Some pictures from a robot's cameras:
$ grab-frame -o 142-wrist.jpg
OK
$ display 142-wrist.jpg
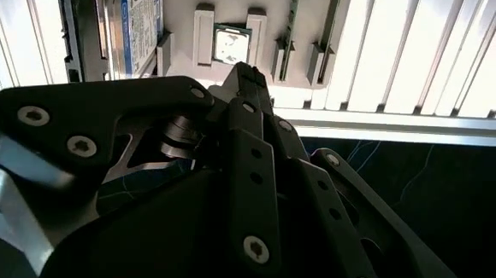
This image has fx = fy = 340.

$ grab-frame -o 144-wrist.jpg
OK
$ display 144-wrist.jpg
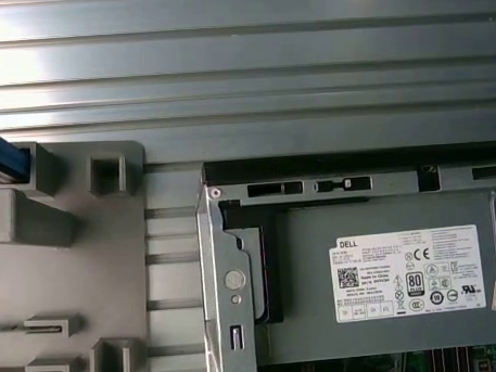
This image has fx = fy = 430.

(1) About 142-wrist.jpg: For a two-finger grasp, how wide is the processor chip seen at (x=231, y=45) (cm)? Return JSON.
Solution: {"estimate_cm": 3.3}
